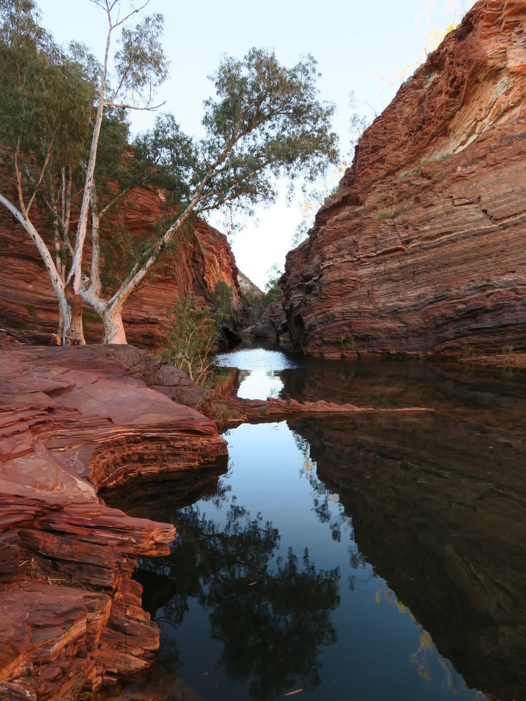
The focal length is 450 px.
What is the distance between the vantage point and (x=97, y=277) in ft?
54.9

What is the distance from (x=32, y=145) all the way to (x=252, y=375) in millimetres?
12685

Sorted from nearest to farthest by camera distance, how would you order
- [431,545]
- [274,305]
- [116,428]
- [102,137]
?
[431,545] < [116,428] < [102,137] < [274,305]

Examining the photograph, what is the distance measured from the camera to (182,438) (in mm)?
7441

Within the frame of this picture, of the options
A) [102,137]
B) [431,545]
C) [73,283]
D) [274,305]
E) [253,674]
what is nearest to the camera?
[253,674]

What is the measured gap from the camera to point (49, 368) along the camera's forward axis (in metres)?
7.52

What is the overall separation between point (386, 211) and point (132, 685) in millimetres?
26839

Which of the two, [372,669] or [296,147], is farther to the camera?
[296,147]

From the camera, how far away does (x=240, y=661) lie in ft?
10.4

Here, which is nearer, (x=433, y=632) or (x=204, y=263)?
(x=433, y=632)

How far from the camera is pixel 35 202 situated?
19.0 meters

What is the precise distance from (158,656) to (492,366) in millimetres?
19053

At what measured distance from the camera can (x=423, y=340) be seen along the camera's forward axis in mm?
22750

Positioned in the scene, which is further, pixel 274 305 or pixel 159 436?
pixel 274 305

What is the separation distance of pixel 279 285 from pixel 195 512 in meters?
42.0

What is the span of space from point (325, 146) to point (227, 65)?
5020 mm

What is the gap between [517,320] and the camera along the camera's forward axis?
60.5 ft

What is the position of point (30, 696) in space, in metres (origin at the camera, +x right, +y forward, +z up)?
(-1.13, 2.18, -1.68)

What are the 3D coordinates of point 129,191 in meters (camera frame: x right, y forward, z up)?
(-6.20, 20.94, 7.40)

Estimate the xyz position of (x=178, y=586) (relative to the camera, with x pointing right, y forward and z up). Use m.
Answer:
(-0.77, 4.08, -2.14)

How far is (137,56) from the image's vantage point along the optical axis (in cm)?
1847

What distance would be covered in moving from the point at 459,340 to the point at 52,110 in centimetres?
1879

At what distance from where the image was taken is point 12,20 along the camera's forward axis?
16.2 meters
